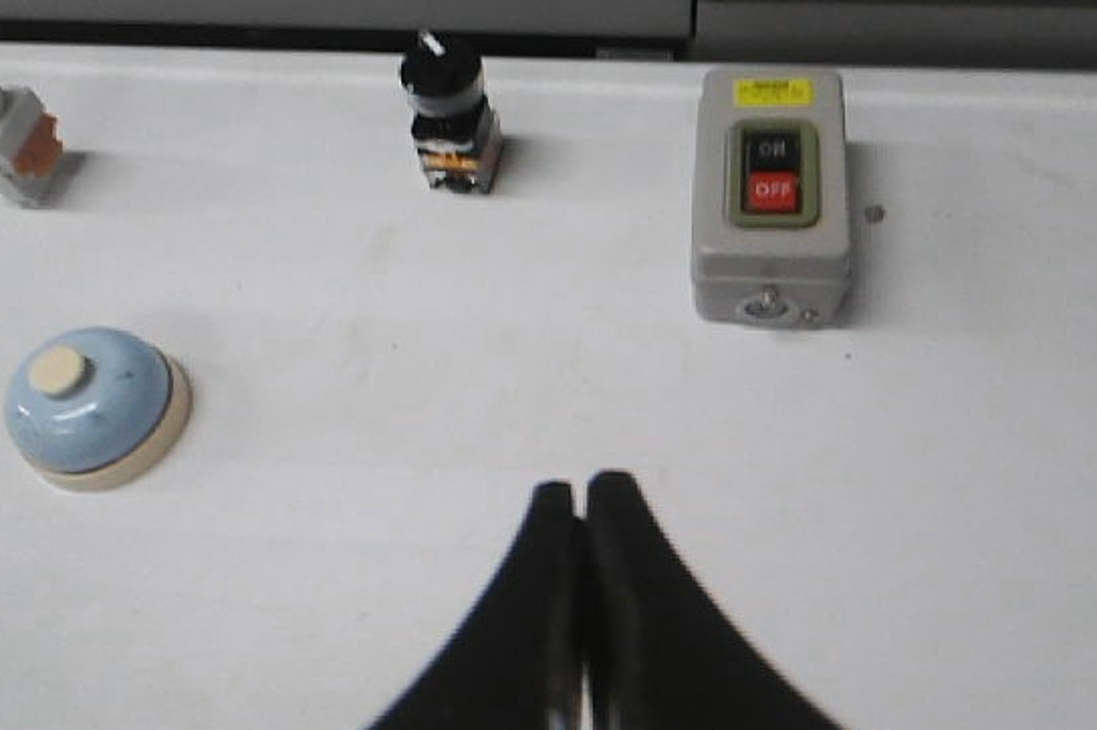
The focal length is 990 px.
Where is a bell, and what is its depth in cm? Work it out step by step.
Position in the image: (97, 408)
Edge pixels: (38, 349), (154, 464)
Span in the image = √((154 − 38)² + (464 − 349)²) = 163 px
Real span ≈ 6.0 cm
Depth = focal length × real span ÷ span in the image = 990 × 6.0 ÷ 163 = 36.4 cm
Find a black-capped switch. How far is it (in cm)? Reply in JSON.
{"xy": [448, 111], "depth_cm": 41.1}
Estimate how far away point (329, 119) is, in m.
0.489
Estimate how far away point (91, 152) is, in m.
0.487
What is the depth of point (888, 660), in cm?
32.7
